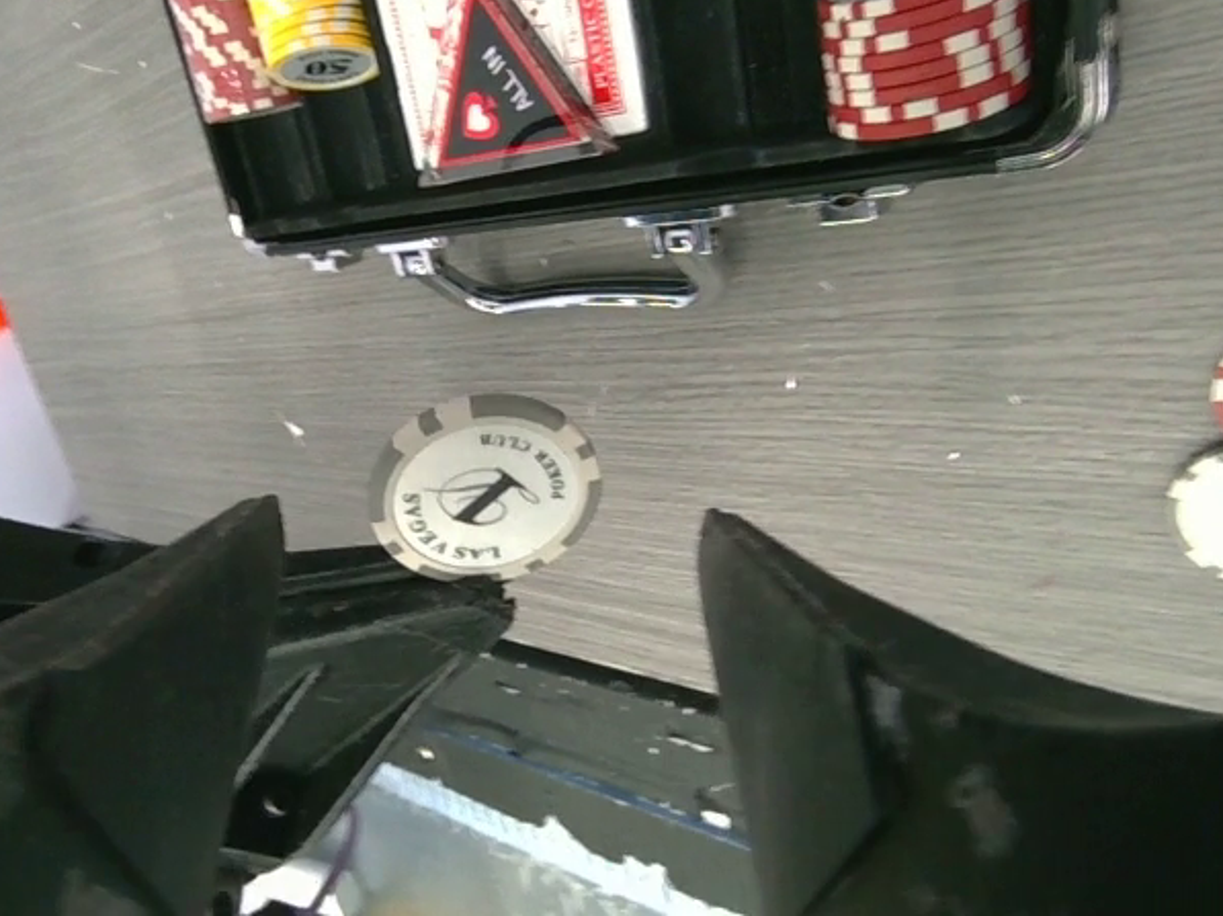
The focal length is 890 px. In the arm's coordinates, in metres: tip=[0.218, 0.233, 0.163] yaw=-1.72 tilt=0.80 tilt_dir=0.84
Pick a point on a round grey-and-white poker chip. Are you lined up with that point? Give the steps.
Round grey-and-white poker chip: at (488, 470)
Going straight down, the gripper lands at: (502, 515)
Error right in the image ≈ -0.001 m
Error up in the image ≈ 0.009 m
Image right, in the arm's axes = (cos(yaw), sin(yaw)) = (cos(-1.72), sin(-1.72)) = (-0.149, -0.989)
Image up, in the arm's axes = (-sin(yaw), cos(yaw)) = (0.989, -0.149)
Move = error right * image right + error up * image up = -0.001 * (-0.149, -0.989) + 0.009 * (0.989, -0.149) = (0.009, 0.000) m
Target = tip + move = (0.218, 0.233) + (0.009, 0.000) = (0.227, 0.233) m
Distance to move = sqrt(0.009^2 + 0.000^2) = 0.009 m
Lined up (within 0.02 m)? 0.009 < 0.02, so yes
